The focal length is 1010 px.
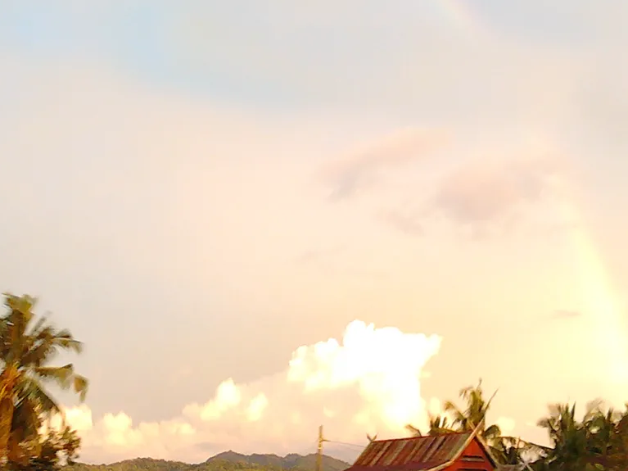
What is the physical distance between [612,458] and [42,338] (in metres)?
22.2

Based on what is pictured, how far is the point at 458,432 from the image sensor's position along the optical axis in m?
46.8

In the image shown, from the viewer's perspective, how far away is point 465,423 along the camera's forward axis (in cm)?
6186

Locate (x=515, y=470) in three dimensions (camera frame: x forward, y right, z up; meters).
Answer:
(46.31, 9.29, -10.84)

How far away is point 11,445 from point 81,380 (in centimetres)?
377

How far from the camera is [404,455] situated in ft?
161

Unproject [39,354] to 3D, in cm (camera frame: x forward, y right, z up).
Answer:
(3931, -1062, -460)

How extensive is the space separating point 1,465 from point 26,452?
114cm

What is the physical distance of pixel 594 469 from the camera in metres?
36.8

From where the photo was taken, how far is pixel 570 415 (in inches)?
1586

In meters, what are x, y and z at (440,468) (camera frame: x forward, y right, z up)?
(44.75, 5.65, -10.39)

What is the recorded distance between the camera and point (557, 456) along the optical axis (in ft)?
128

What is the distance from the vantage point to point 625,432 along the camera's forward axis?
3875 centimetres

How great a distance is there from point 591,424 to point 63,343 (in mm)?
21089

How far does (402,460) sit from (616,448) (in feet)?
42.1

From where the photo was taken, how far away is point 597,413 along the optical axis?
1579 inches

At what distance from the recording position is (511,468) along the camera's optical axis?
154ft

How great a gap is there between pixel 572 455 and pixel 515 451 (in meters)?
19.5
